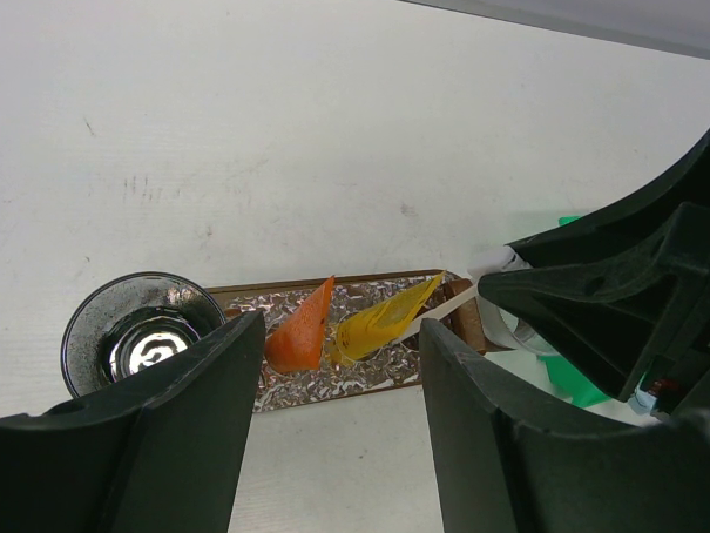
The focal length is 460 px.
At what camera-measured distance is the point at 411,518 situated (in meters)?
0.396

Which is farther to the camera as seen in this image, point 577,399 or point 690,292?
point 577,399

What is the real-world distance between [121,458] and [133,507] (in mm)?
10

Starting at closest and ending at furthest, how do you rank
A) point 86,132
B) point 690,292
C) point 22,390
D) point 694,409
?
point 690,292 → point 694,409 → point 22,390 → point 86,132

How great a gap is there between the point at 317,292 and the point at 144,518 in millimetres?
161

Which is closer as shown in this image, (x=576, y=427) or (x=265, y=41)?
(x=576, y=427)

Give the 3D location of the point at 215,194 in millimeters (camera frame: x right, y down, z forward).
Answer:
(-124, -64, 410)

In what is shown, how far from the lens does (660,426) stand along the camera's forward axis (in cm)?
3.5

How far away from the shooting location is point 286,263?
41.5cm

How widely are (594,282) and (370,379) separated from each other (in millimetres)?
186

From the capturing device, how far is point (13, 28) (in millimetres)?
389

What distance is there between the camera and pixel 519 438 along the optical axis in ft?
0.189

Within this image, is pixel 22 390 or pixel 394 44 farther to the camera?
pixel 394 44

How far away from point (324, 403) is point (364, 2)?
1.419 ft

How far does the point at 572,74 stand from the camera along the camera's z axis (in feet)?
1.963

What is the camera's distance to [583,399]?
42.7 centimetres

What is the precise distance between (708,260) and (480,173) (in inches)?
16.28

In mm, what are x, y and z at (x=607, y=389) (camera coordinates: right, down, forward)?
(105, 51, 190)

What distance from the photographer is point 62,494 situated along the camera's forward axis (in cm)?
5.6

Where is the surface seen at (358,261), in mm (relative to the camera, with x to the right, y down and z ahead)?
(3, -5, 439)

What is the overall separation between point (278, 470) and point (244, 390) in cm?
27.8

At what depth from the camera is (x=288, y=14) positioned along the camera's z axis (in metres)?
0.481

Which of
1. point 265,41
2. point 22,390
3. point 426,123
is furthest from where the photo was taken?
point 426,123
